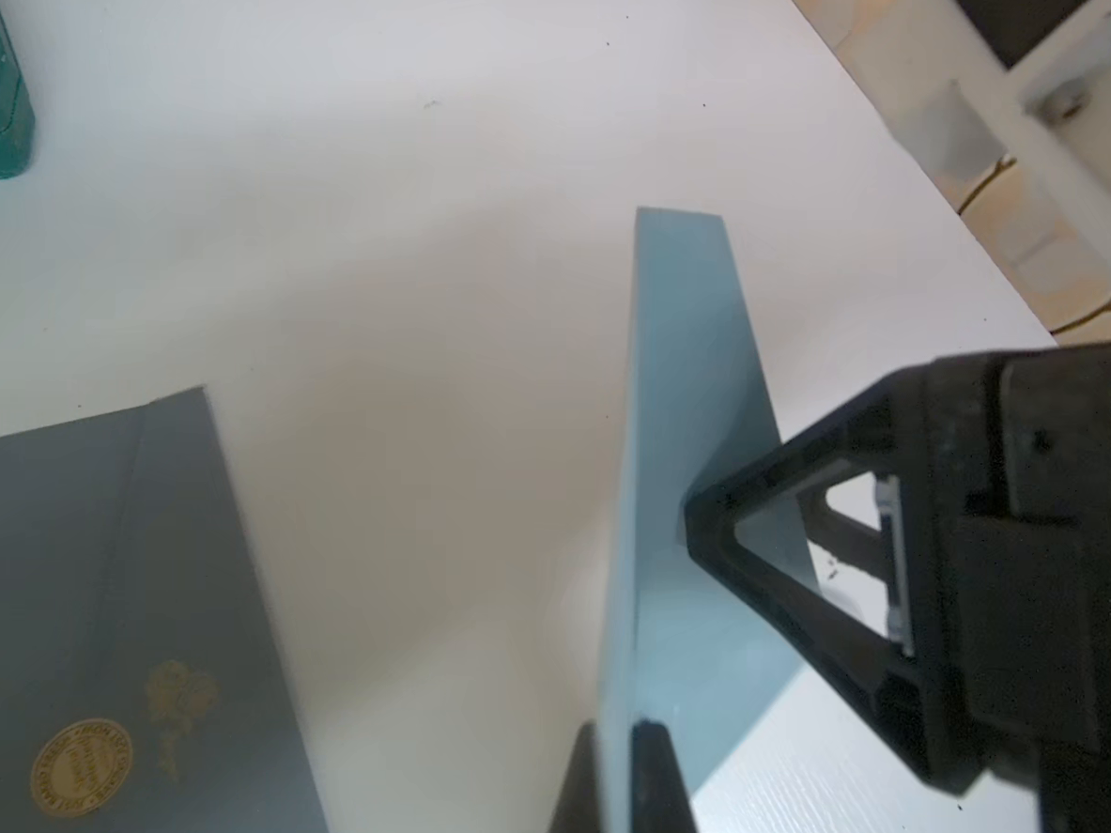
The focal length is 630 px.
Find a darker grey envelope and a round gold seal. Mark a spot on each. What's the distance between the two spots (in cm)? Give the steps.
Darker grey envelope: at (35, 579), depth ≈ 20.9 cm
Round gold seal: at (84, 760), depth ≈ 19.5 cm
Gap across the image ≈ 5.6 cm
Depth gap = 20.9 − 19.5 = 1.4 cm
Total distance = √(gap across the image² + depth gap²) = √(5.6² + 1.4²) = 5.8 cm
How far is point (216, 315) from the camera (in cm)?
26.4
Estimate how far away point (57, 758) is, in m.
0.19
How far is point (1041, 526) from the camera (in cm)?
9.5
